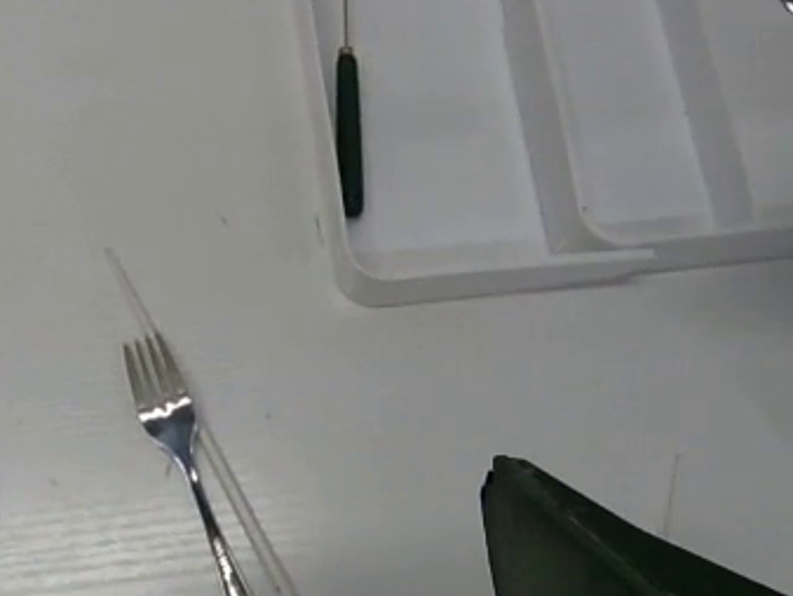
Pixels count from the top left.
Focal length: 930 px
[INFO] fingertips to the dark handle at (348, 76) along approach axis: 0.313 meters.
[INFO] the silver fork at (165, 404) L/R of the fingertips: Left.
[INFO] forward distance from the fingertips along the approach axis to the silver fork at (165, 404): 0.172 meters.
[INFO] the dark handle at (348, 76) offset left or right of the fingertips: Right 0.043 meters.
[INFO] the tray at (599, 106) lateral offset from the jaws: Right 0.167 meters.
